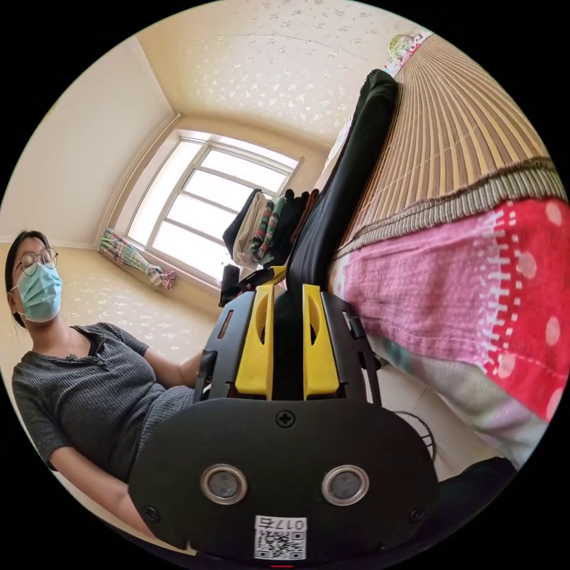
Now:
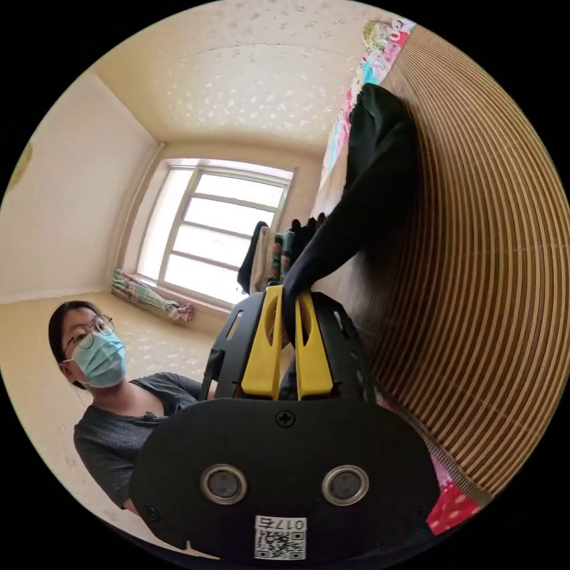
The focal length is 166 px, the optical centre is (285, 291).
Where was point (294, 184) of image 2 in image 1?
[296, 172]
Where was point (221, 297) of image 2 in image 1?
[206, 271]
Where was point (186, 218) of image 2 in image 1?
[186, 189]
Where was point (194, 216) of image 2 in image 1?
[194, 188]
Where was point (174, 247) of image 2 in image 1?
[169, 215]
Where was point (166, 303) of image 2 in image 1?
[150, 267]
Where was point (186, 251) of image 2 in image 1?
[180, 220]
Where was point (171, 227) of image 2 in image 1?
[169, 195]
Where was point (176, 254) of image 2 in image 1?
[169, 222]
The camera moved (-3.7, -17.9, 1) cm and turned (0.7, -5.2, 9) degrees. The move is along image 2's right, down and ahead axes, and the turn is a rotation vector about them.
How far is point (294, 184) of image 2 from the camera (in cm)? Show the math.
Match in image 1: (296, 172)
Lens distortion: too large to triangulate
Estimated depth ≈ 179.8 cm
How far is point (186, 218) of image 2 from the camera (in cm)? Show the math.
Match in image 1: (186, 189)
Lens distortion: too large to triangulate
Estimated depth ≈ 208.1 cm
